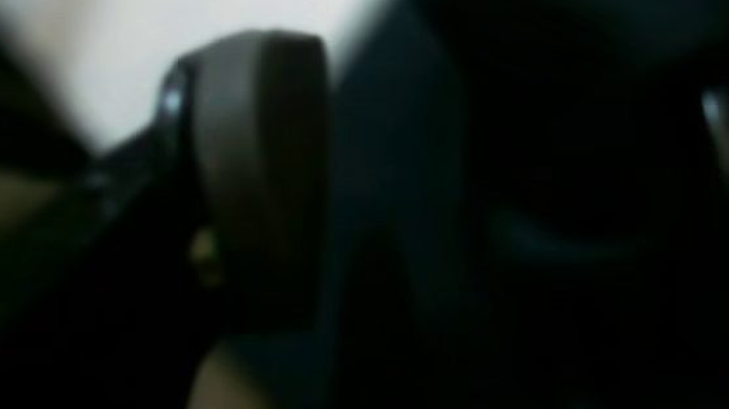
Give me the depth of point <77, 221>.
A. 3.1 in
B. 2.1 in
A. 3.1 in
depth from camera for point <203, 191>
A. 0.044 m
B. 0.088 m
B. 0.088 m
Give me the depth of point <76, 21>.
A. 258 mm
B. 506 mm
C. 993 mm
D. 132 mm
A. 258 mm
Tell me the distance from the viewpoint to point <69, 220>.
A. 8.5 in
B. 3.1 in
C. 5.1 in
B. 3.1 in
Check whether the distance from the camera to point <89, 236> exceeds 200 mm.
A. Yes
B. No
B. No
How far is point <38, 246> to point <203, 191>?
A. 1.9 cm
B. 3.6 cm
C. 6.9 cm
A. 1.9 cm
